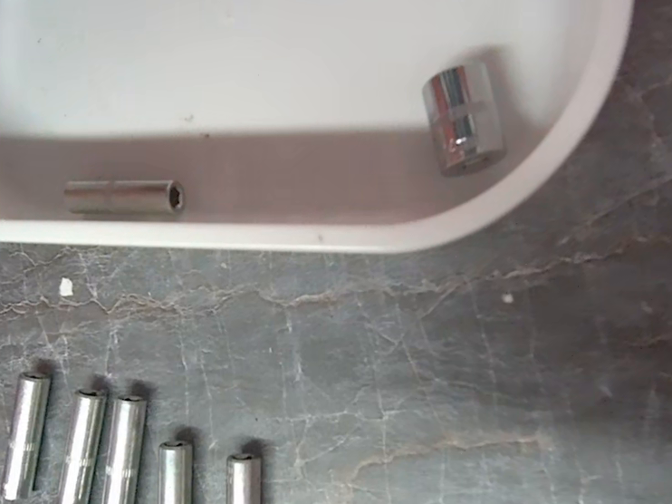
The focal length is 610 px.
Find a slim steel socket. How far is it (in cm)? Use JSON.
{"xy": [33, 383], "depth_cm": 24.2}
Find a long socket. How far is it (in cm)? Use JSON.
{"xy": [129, 406], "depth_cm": 22.7}
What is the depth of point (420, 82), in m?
0.196
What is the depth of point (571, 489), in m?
0.185
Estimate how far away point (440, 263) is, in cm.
19.8
